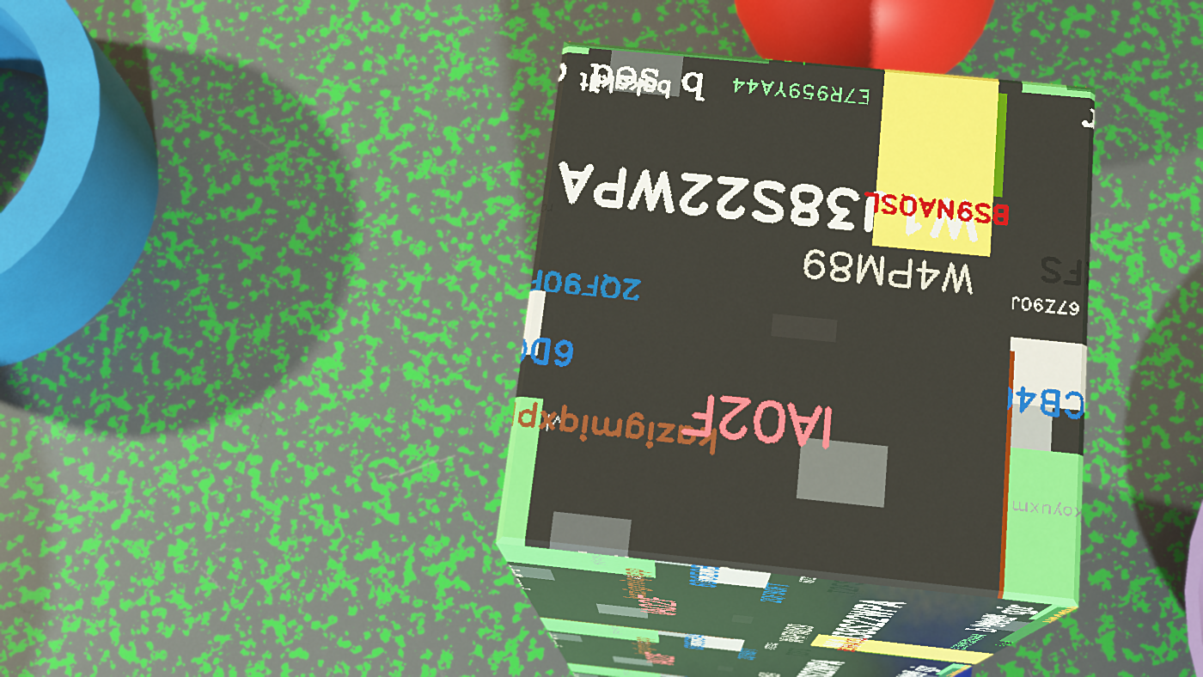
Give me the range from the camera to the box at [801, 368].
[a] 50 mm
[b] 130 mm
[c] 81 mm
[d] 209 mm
d
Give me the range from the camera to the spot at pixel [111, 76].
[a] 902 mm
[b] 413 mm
b
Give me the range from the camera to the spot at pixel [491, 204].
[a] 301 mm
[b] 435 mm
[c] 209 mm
b
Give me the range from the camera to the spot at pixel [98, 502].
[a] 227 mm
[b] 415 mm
b
